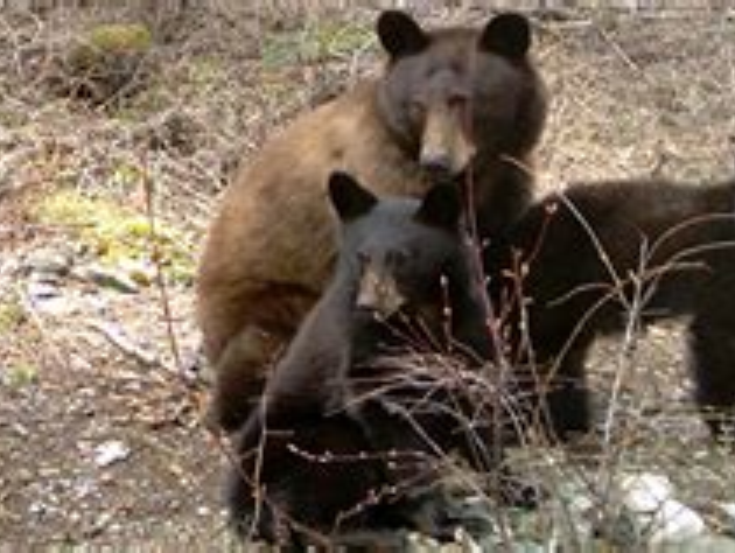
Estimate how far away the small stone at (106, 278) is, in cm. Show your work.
Endpoints: (74, 270), (139, 290)
Real size ~ 27.5 cm
Size in pixels = sqrt((139 - 74)**2 + (290 - 270)**2) = 68 px
Focal length ~ 1960 px
Distance from the camera = focal length * real size / size in pixels = 1960 * 27.5 / 68 = 792.6 cm
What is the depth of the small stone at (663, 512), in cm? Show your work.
Endpoints: (629, 474), (682, 540)
Real size ~ 23.3 cm
Size in pixels = sqrt((682 - 629)**2 + (540 - 474)**2) = 85 px
Distance from the camera = focal length * real size / size in pixels = 1960 * 23.3 / 85 = 537.3 cm
